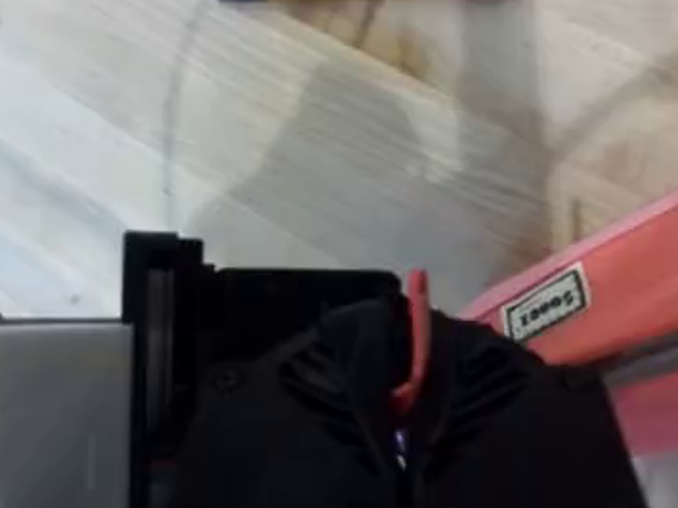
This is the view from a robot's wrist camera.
the spot at pixel (50, 495) depth value (inches) ... 5.5
the spot at pixel (356, 27) depth value (inches) ... 12.0
the spot at pixel (316, 115) depth value (inches) ... 12.7
the spot at pixel (522, 455) depth value (inches) ... 5.1
the spot at pixel (212, 113) depth value (inches) ... 13.8
the spot at pixel (27, 155) depth value (inches) ... 16.5
camera-to-spot at pixel (174, 306) distance (inches) ... 7.1
real distance the spot at pixel (212, 113) to the spot at pixel (356, 27) (inches) ... 3.4
